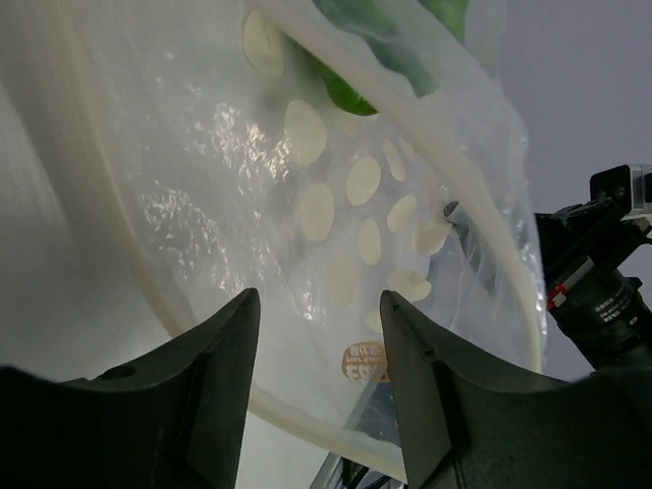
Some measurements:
depth from camera for the surface at 631,335
Answer in millimetres. Say it as you would aloud. Answer: two hundred seventy-six millimetres
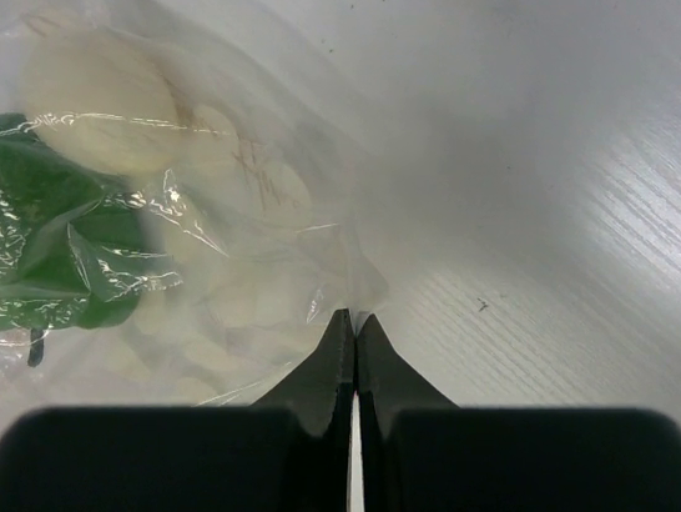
depth from camera for the surface at 626,0
Answer in millimetres. Say it as you would aloud. Answer: one hundred thirty-two millimetres
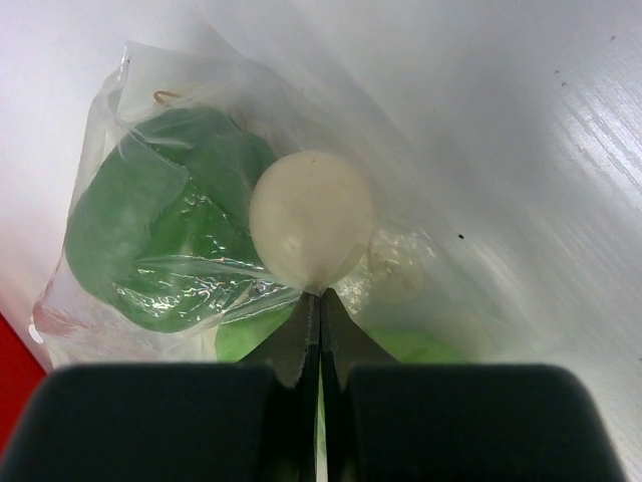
depth from camera for the surface at 70,65
Answer in millimetres. Say it as you would aloud. Answer: two hundred eight millimetres
